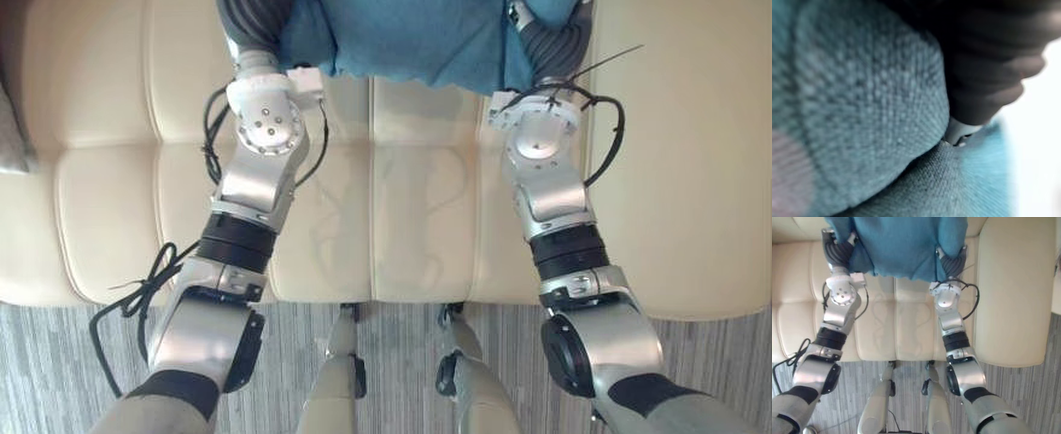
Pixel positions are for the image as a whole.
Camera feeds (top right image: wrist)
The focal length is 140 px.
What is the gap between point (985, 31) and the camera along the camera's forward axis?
68mm

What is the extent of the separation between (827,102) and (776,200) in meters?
0.031

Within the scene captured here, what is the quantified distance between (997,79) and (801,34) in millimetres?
75

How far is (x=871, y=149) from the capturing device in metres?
0.047

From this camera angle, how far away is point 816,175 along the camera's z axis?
0.041 meters

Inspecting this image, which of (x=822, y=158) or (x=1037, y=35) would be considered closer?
(x=822, y=158)

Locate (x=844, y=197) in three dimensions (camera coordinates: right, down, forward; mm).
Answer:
(-27, 30, 49)

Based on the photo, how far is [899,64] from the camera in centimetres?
4.4

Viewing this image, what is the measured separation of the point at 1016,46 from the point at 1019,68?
0.019 meters

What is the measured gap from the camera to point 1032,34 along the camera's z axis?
0.063 metres

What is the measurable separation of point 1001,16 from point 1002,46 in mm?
13

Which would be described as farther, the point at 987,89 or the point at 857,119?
the point at 987,89

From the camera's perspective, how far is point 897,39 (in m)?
0.044

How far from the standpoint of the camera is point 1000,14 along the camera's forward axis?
0.061m

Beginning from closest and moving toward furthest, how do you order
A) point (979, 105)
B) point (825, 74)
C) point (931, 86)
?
point (825, 74), point (931, 86), point (979, 105)

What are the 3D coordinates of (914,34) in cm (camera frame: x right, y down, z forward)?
(-0.2, -2.7, 4.8)

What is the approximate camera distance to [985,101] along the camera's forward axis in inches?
3.10

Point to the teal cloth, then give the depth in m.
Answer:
(861, 113), 0.042 m
